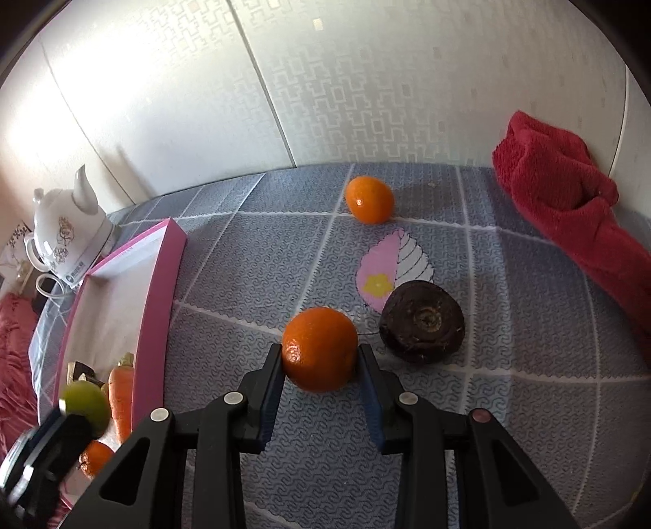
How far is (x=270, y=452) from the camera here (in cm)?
10.9

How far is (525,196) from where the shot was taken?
10.5cm

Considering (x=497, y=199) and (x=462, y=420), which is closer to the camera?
(x=462, y=420)

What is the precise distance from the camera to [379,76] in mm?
155

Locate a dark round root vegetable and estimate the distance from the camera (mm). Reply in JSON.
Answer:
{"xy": [423, 322], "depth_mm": 108}

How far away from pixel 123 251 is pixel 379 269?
11.16 inches

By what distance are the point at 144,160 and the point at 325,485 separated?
0.458 m

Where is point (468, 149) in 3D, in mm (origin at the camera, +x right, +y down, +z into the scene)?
(143, -130, 184)

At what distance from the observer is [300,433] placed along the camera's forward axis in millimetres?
112

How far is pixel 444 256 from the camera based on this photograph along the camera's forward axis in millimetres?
148

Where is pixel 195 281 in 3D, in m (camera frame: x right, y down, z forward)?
(-0.106, -0.002, 0.194)

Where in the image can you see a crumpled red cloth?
(570, 195)

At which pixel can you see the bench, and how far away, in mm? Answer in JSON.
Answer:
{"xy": [509, 407], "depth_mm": 88}

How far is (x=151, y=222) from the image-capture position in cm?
29.7

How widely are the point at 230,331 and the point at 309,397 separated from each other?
71mm

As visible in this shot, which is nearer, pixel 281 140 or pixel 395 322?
pixel 395 322

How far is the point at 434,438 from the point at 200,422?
0.239ft

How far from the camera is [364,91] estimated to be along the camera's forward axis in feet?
0.565

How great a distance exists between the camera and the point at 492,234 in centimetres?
14.5

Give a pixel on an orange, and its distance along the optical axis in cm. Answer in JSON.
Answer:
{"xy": [320, 349], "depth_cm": 10.6}

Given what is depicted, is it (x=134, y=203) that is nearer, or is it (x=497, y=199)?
(x=497, y=199)
